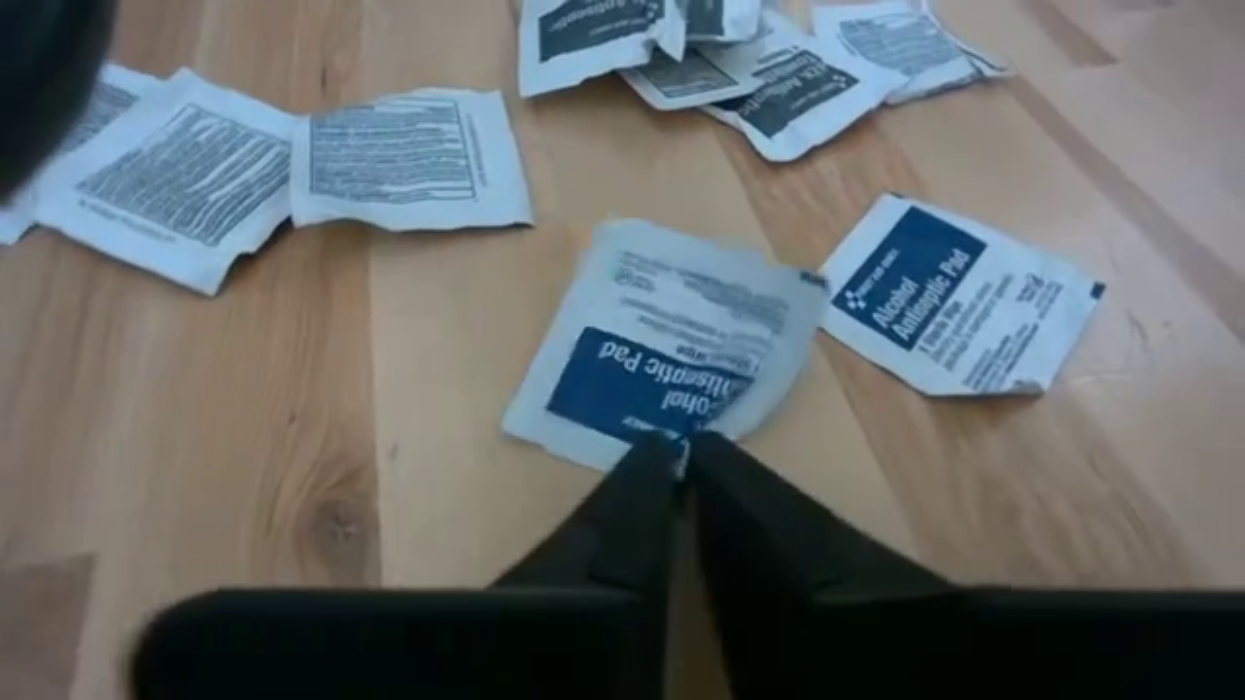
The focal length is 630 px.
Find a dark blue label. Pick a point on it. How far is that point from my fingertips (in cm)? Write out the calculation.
Where the fingertips would meet: pixel (684, 466), depth: about 11.0 cm
Dark blue label: pixel (629, 391), depth: about 10.2 cm
Ahead = object depth - fingertip depth = 10.2 - 11.0 = -0.8 cm
Right of the fingertips: about -1.0 cm
Down from the fingertips: about -1.3 cm
Total distance = sqrt(ahead^2 + right^2 + down^2) = sqrt((-0.8)^2 + (-1.0)^2 + (-1.3)^2) = 1.8 cm
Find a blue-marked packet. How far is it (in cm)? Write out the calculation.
Location: (672, 356)
Opposite edges: (561, 309), (777, 406)
Apparent span = sqrt((777 - 561)^2 + (406 - 309)^2) = 237 px
True span: about 3.9 cm
Distance from the camera = focal length * true span / apparent span = 630 * 3.9 / 237 = 10.4 cm
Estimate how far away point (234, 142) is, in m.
0.128
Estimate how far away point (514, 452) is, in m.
0.095
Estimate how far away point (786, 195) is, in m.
0.128
